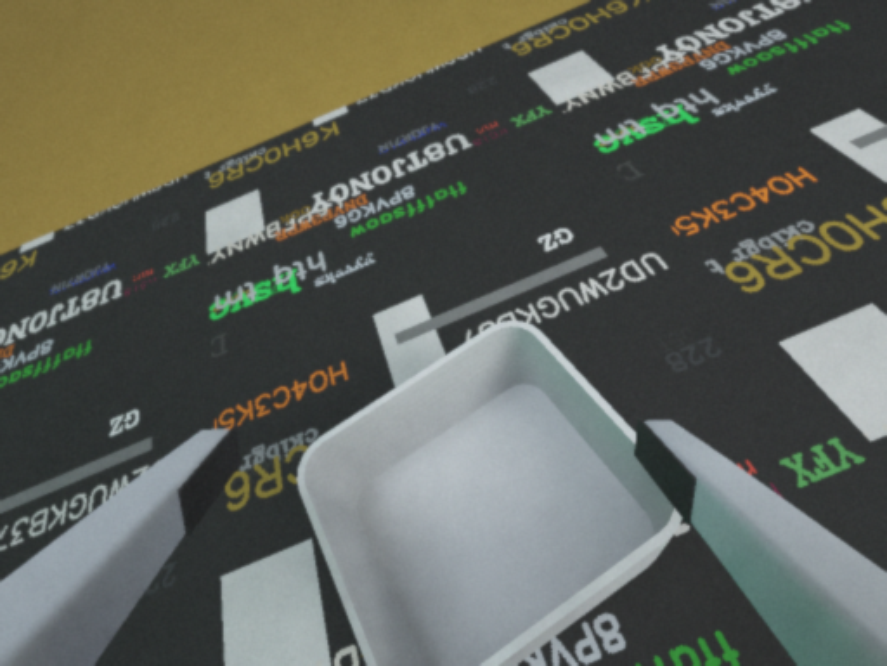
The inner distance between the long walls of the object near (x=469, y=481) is 63 mm.
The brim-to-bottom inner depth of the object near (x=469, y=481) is 36 mm.
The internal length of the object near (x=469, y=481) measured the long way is 73 mm.
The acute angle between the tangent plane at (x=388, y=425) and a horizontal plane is 90 deg.
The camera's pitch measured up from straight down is 36 deg.
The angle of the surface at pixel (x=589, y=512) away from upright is 90 deg.
